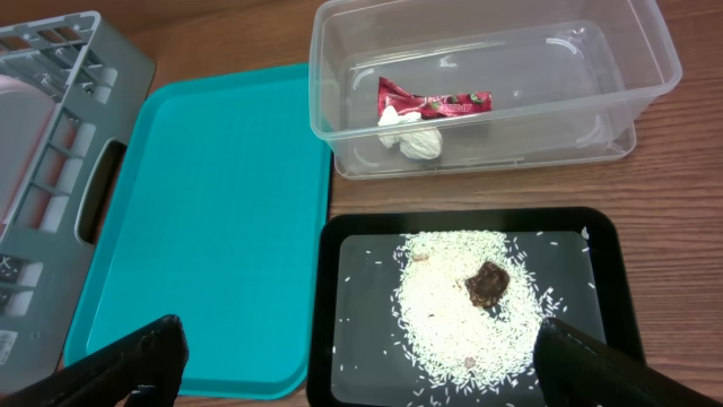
Moving straight along its axis, the tool tip reaches the level of the black tray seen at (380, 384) after 6.7 inches.
The in-plane displacement between the gripper axis and the black tray amounts to 0.8 inches to the right and 9.0 inches down.
